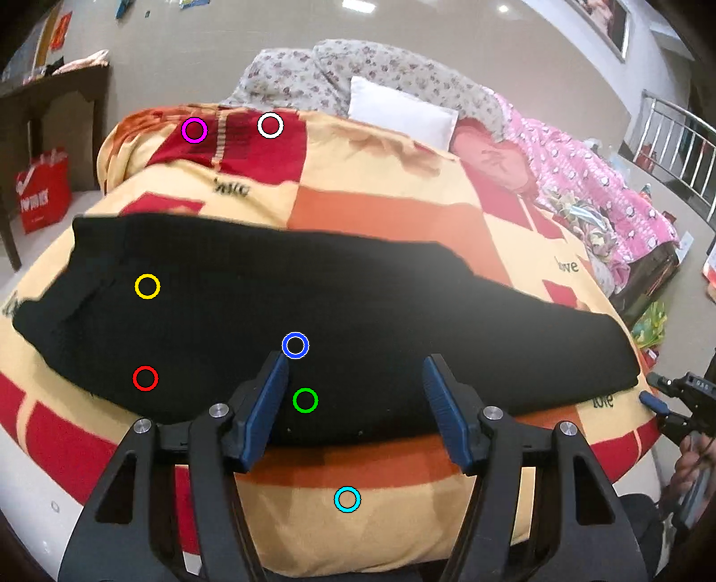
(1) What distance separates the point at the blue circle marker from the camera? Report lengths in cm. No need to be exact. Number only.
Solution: 13
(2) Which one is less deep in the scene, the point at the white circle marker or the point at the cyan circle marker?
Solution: point at the cyan circle marker
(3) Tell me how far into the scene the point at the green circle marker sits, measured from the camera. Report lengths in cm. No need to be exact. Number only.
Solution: 11
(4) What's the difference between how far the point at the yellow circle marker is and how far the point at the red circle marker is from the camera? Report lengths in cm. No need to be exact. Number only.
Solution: 3
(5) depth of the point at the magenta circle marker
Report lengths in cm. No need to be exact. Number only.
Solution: 31
